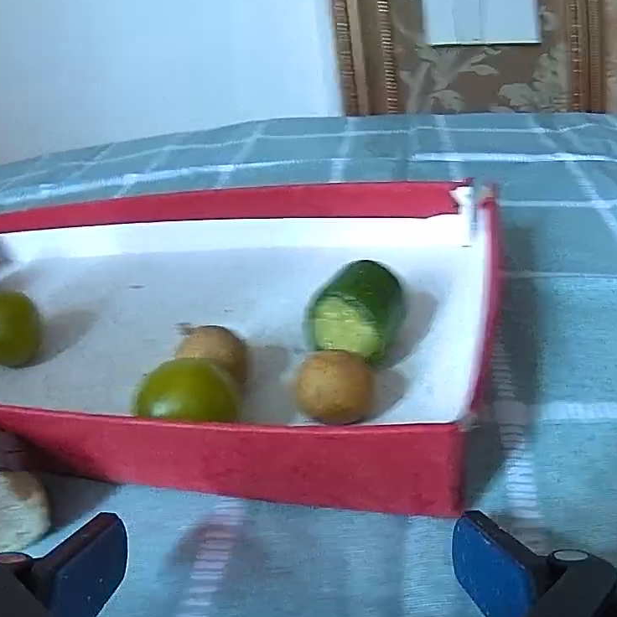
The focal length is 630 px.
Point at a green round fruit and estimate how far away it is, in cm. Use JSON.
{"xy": [192, 387], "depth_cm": 18.7}
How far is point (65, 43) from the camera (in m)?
0.782
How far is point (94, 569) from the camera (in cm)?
10.8
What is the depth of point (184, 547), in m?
0.174
